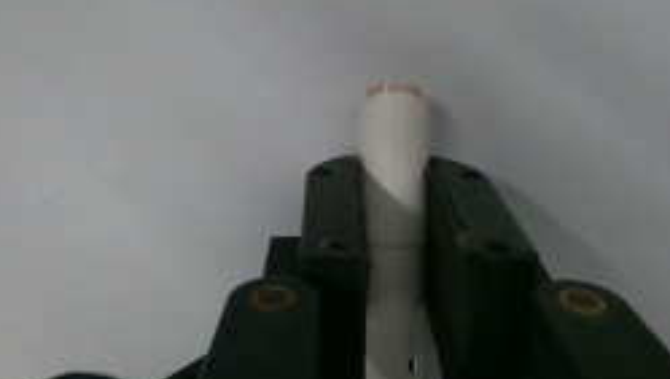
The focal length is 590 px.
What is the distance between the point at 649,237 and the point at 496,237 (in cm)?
5.3

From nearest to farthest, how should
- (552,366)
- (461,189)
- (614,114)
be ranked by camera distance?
(552,366) < (461,189) < (614,114)

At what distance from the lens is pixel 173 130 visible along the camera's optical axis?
4.58 inches

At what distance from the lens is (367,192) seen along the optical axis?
0.09 metres

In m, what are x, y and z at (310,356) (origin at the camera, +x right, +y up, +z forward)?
(-0.002, -0.017, 0.059)

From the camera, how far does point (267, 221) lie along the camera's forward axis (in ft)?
0.38

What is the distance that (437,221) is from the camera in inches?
3.40

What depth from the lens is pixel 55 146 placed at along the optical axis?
118mm

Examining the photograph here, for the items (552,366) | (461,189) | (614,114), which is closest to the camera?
(552,366)

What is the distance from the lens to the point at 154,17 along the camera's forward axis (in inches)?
4.62

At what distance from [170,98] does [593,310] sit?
0.282ft

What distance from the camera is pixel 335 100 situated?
0.377ft

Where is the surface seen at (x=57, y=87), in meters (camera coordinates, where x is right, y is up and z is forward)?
(-0.057, 0.021, 0.118)

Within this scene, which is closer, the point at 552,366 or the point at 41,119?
the point at 552,366

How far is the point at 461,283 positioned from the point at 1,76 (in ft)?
0.33

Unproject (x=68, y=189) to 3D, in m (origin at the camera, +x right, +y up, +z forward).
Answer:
(-0.053, 0.000, 0.117)

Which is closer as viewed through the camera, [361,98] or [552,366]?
[552,366]

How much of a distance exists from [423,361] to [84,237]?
0.07 m

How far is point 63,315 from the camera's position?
0.12m

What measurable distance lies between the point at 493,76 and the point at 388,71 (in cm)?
2.0

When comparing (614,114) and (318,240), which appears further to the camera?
(614,114)

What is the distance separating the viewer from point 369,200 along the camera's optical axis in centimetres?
9.2

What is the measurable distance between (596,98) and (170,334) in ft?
0.31
